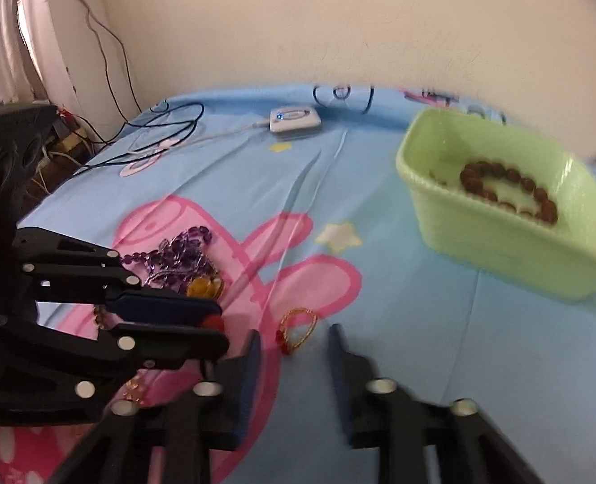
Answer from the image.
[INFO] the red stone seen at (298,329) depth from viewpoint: 13 centimetres
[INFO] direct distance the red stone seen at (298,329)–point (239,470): 7 centimetres
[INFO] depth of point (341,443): 9 centimetres
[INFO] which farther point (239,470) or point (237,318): point (237,318)
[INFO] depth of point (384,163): 23 centimetres
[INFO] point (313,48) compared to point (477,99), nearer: point (477,99)
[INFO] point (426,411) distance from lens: 6 centimetres
